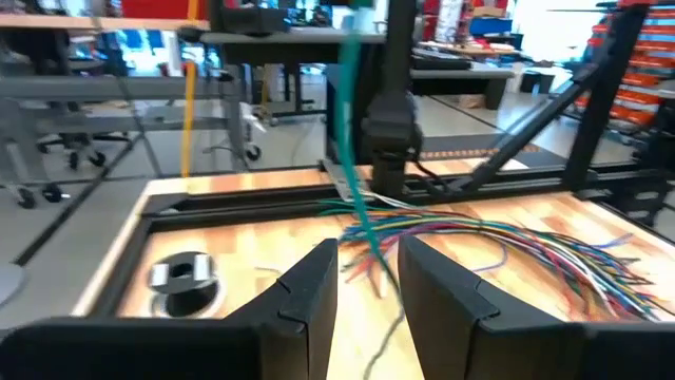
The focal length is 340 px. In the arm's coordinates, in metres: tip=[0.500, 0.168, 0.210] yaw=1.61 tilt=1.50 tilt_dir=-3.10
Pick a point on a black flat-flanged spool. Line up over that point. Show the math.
Black flat-flanged spool: at (181, 276)
Going straight down, the gripper lands: below the picture
Offset right in the picture ≈ -0.184 m
Offset up in the picture ≈ 0.201 m
Picture right, in the arm's axes = (cos(yaw), sin(yaw)) = (cos(1.61), sin(1.61)) = (-0.039, 0.999)
Picture up, in the arm's axes = (-sin(yaw), cos(yaw)) = (-0.999, -0.039)
Move = offset right * picture right + offset up * picture up = -0.184 * (-0.039, 0.999) + 0.201 * (-0.999, -0.039) = (-0.194, -0.192) m
Goal = tip + move = (0.500, 0.168) + (-0.194, -0.192) = (0.306, -0.024) m
Length of the move = sqrt((-0.194)^2 + (-0.192)^2) = 0.273 m
Lined up before moving (within 0.02 m)? 0.273 >= 0.02, so no
